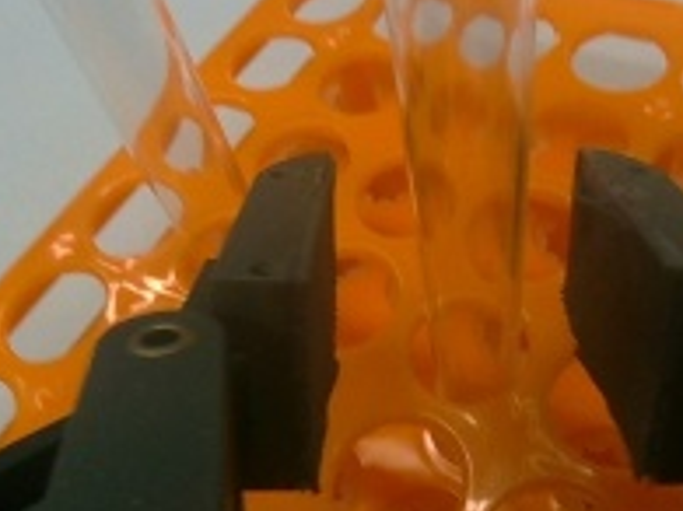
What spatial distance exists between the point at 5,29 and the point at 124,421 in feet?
0.85

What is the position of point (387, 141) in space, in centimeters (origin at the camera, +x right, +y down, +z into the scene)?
(0.9, -2.1, 14.0)

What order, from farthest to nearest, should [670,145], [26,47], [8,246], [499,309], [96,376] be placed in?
[26,47] → [8,246] → [670,145] → [499,309] → [96,376]

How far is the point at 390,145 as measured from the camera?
140 millimetres

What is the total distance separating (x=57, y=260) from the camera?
0.14 metres

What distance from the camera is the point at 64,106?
247mm

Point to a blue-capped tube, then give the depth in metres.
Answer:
(453, 68), 0.070 metres

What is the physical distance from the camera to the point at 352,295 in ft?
0.41

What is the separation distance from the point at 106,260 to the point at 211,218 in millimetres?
22

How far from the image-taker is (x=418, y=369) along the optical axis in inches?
4.45

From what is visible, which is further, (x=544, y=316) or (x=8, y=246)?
(x=8, y=246)

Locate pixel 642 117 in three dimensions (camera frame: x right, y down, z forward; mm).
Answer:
(54, -25, 131)

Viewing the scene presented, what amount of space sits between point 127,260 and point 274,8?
2.77 inches

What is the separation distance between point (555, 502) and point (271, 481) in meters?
0.04

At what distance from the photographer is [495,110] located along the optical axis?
7.5cm

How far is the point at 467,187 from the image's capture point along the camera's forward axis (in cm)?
8.4

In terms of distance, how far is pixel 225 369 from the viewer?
71 millimetres

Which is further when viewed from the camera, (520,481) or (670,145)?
(670,145)
